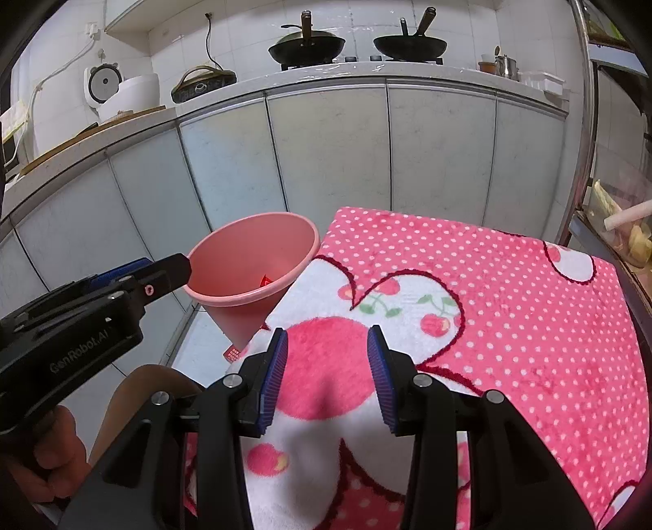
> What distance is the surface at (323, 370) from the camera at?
Roughly 8.2 inches.
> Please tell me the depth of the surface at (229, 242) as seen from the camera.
I'd say 17.5 inches.
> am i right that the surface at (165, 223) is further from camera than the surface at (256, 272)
Yes
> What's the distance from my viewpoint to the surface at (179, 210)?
Approximately 32.3 inches.
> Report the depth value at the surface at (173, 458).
The surface at (173, 458) sits about 1.8 inches away.
